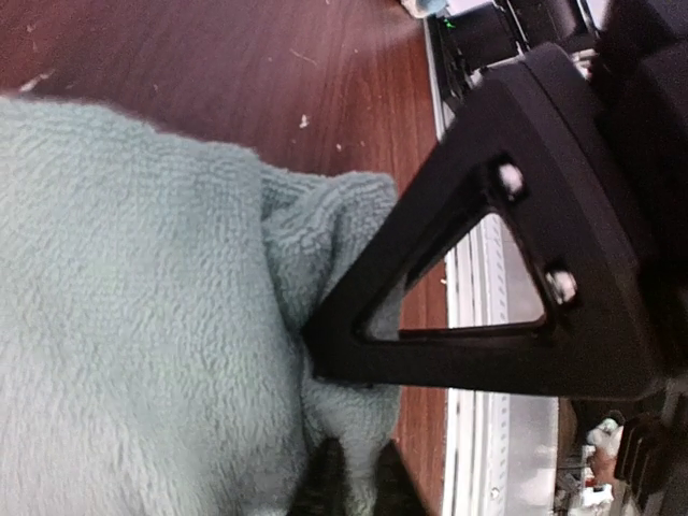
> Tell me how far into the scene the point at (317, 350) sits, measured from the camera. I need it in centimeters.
9.4 centimeters.
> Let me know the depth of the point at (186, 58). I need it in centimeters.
8.4 centimeters.
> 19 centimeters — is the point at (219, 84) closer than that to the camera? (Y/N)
Y.
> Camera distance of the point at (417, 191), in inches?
2.8 inches.
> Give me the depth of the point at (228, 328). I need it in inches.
2.9 inches.
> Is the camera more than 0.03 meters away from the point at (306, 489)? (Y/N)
Y.
